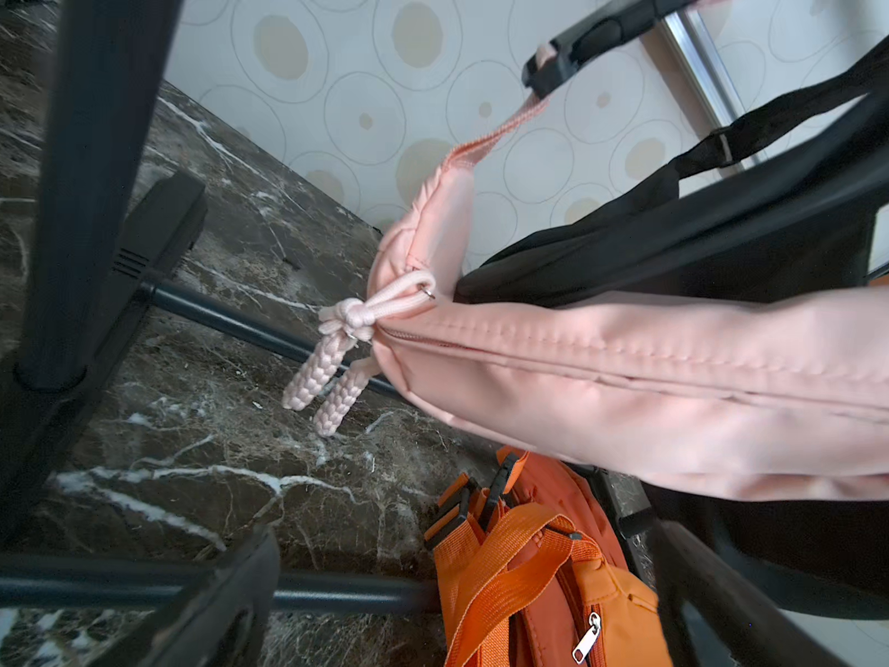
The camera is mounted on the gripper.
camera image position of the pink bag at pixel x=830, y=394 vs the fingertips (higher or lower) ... higher
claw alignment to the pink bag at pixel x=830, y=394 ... 10.2 cm right / 2.7 cm up
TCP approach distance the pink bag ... 2.2 cm
